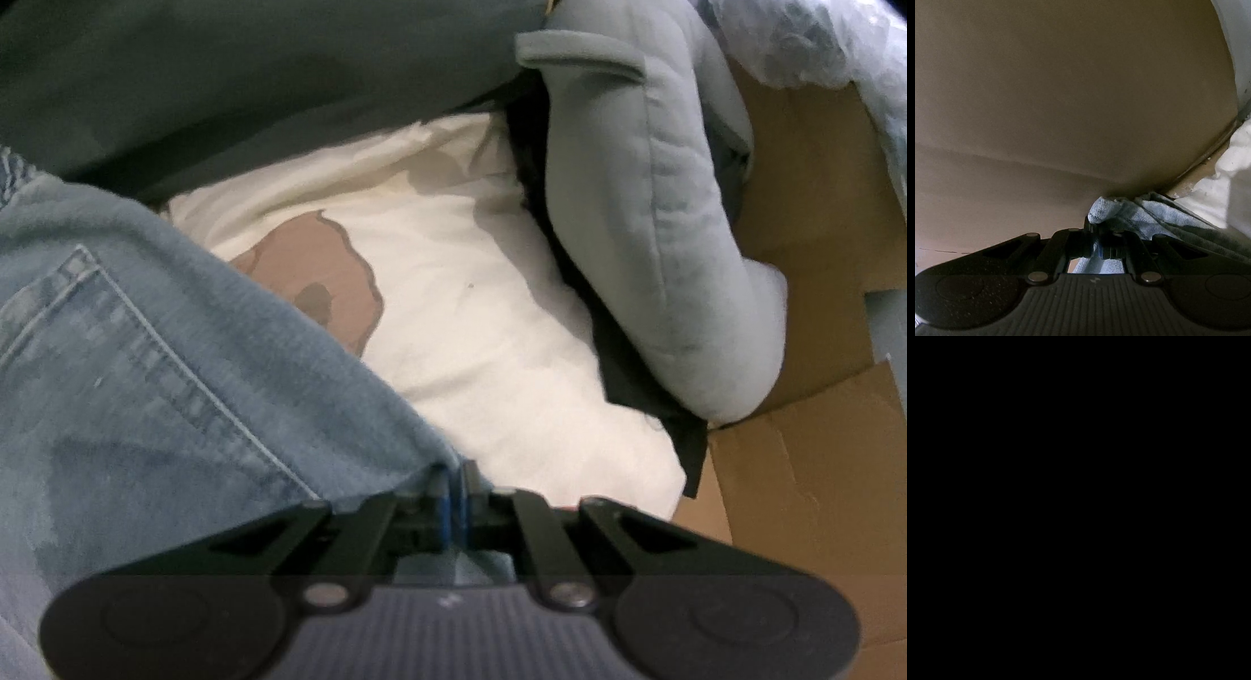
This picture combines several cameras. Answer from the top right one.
**Question:** Depth to the jeans at (1150, 215), please. I need it in centimeters. No need to be exact.
**Answer:** approx. 14 cm

**Question:** How far off is the spot at (1207, 263) from whoever took this picture in centimeters? No need to be exact.
**Answer:** approx. 5 cm

**Question:** What's the distance from my viewpoint to the spot at (1046, 326) in centimeters? No need to be exact.
**Answer:** approx. 4 cm

